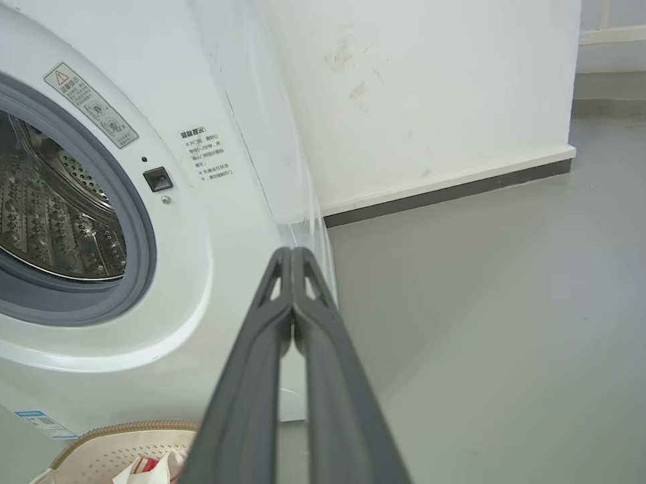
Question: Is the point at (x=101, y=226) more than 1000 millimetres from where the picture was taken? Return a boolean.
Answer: false

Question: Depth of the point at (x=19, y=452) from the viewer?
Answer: 63 centimetres

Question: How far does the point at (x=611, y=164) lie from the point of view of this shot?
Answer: 93 centimetres

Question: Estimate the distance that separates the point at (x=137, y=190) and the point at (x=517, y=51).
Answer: 87 centimetres

